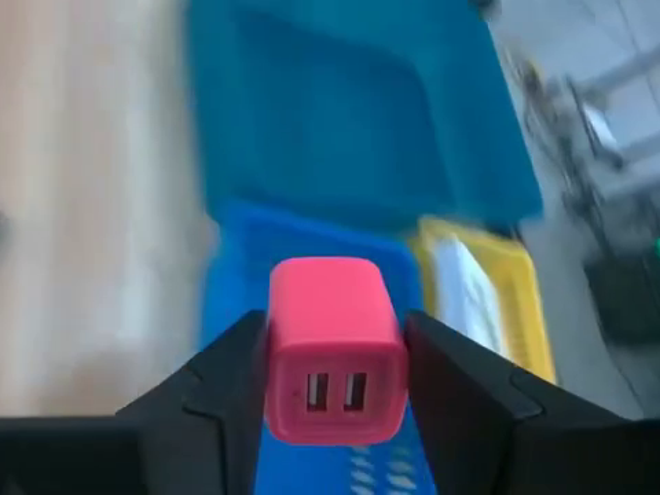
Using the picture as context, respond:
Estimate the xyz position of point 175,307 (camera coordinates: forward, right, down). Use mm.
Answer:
(216, -77, 30)

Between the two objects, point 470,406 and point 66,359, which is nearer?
point 470,406

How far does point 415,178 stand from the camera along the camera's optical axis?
370 mm

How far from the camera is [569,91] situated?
304.9 cm

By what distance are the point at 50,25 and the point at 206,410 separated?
24.4cm

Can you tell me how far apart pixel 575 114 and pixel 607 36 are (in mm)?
591

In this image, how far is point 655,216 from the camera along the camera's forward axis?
2484 mm

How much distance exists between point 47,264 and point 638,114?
3.436 m

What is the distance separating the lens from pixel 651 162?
2.686m

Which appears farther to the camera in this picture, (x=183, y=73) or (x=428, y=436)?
(x=183, y=73)

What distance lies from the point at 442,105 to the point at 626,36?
3366 mm

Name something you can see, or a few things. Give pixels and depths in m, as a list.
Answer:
- pink plastic USB charger cube (336, 349): 0.093 m

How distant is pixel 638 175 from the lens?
2.646 m

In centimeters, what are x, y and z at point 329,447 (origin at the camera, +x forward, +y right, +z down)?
(24.3, -0.1, 10.9)

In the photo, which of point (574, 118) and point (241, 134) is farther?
point (574, 118)

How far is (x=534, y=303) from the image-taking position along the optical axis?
0.317 m

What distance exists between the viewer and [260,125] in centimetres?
28.4

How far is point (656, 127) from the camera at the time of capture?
2769mm
